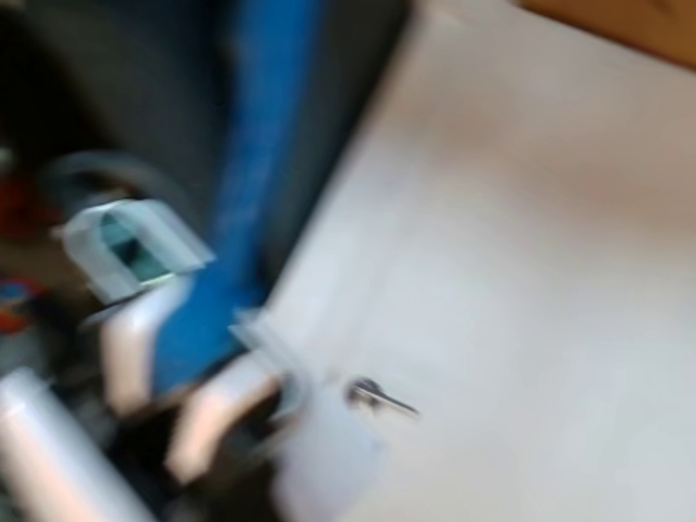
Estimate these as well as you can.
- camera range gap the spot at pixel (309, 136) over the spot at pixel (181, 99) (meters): 0.43
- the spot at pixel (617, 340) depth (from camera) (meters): 1.79
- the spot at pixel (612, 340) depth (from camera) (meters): 1.79
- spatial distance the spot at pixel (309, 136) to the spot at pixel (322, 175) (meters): 0.23
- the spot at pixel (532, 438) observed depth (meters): 1.74
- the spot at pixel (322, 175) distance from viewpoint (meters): 1.88
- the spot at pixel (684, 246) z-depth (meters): 1.86
